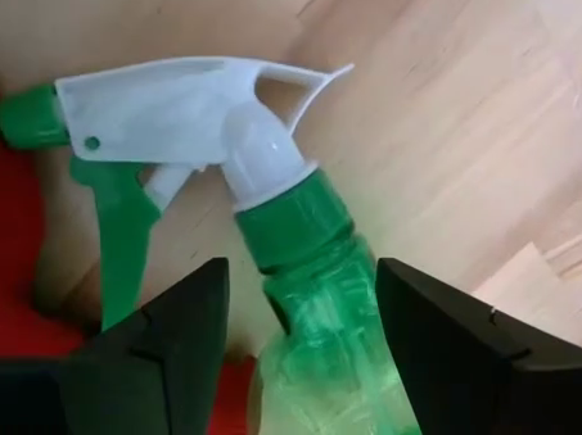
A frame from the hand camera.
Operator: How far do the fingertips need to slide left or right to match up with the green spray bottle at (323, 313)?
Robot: About 4 millimeters to the right, I think.
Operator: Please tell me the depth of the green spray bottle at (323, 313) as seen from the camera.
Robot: About 108 millimeters.
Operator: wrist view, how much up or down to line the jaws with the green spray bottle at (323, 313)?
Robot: Shift 7 millimeters down to line up.
